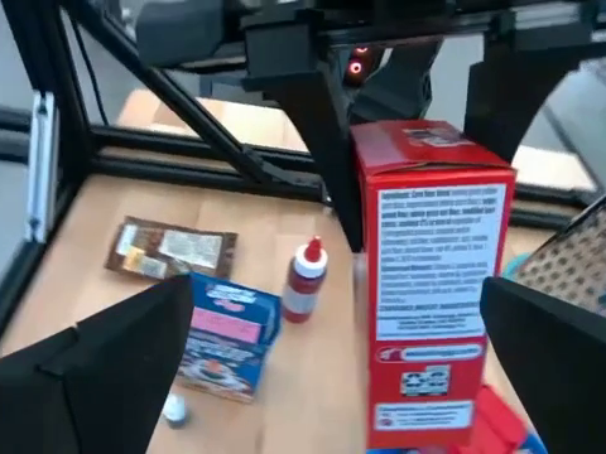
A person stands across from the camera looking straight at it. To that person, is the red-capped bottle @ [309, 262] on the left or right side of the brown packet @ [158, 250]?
left
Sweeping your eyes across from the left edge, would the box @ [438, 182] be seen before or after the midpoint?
after
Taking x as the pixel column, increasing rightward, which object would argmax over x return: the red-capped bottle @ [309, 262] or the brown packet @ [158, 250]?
the red-capped bottle
